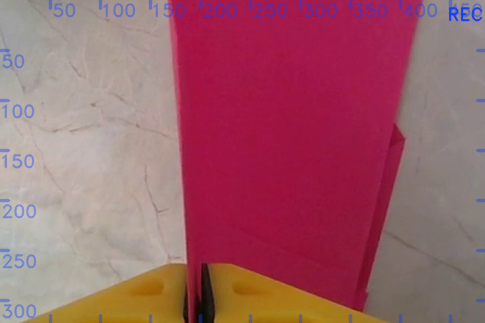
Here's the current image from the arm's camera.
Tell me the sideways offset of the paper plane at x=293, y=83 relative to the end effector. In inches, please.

1.1 inches to the right

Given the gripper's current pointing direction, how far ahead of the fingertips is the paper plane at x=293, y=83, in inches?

about 2.3 inches

